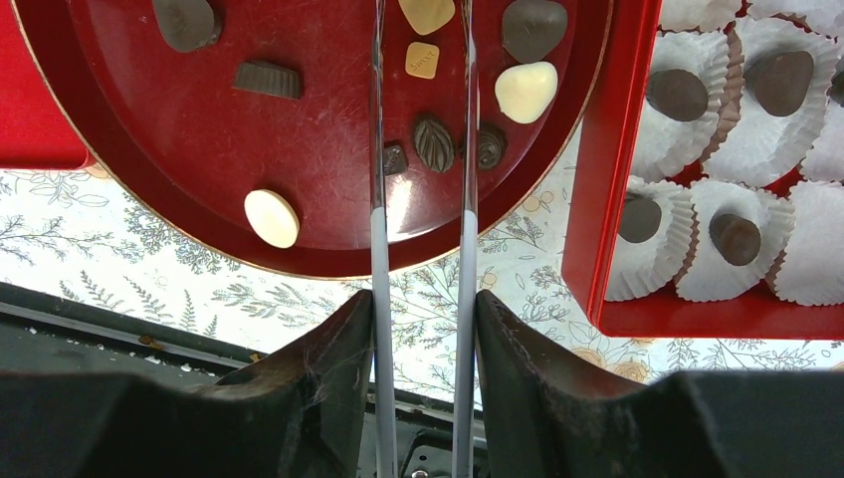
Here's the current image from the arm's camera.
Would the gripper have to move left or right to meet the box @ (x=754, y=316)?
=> right
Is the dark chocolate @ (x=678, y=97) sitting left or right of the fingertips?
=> right
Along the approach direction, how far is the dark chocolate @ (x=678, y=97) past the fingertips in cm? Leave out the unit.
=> 13.4
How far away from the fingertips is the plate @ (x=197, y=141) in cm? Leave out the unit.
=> 19.8
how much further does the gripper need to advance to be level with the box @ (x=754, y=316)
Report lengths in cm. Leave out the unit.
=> 5.7
